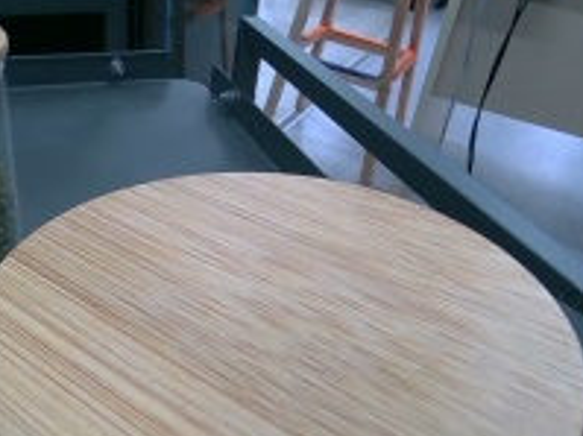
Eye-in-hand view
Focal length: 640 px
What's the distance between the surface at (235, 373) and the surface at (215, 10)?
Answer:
The segment joining the surface at (235, 373) and the surface at (215, 10) has a length of 2241 mm.
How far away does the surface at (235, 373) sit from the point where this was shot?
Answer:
Looking through the camera, the surface at (235, 373) is about 64 mm away.
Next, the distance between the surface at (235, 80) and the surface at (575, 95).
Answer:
As the crow flies, the surface at (235, 80) to the surface at (575, 95) is 1250 mm.
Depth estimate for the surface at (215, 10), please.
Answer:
The surface at (215, 10) lies at roughly 2175 mm from the camera.
